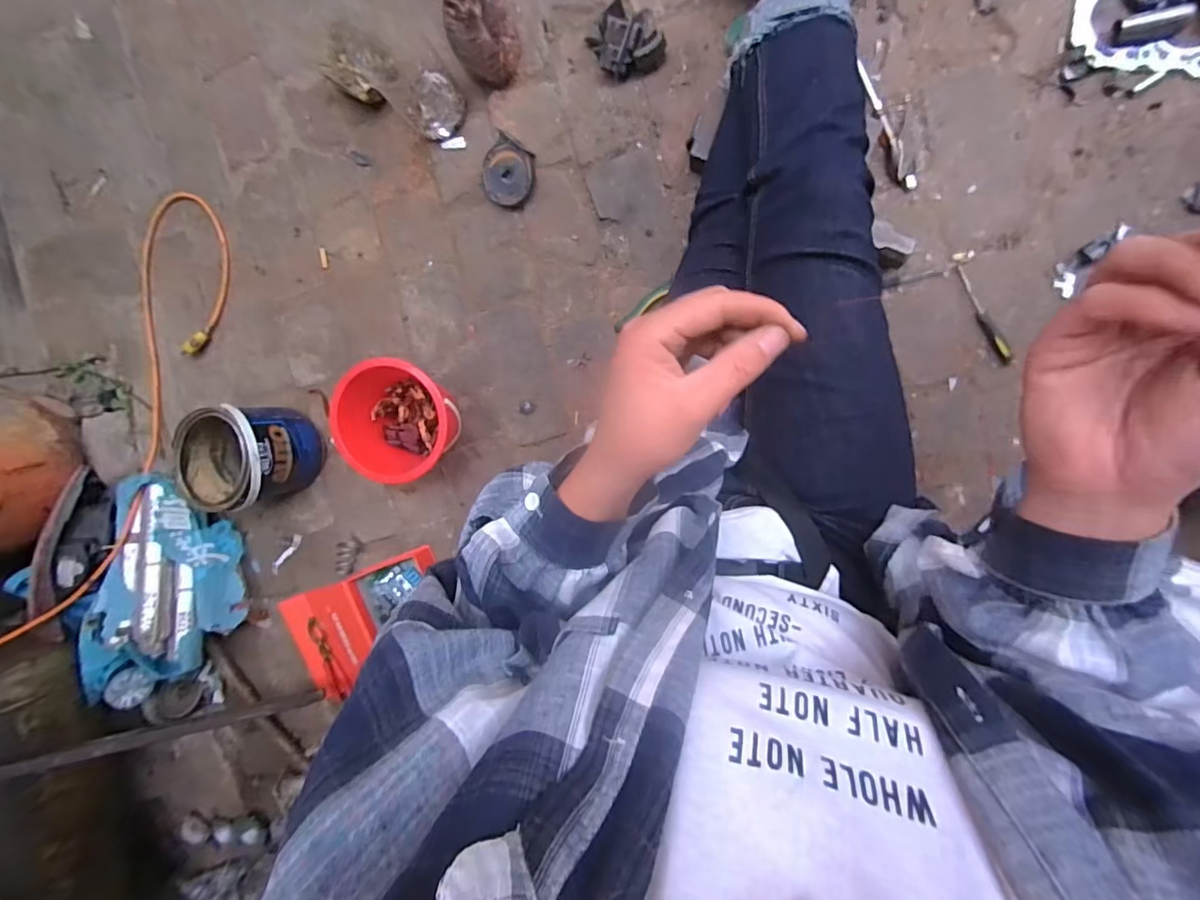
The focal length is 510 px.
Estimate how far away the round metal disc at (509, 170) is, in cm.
79.2
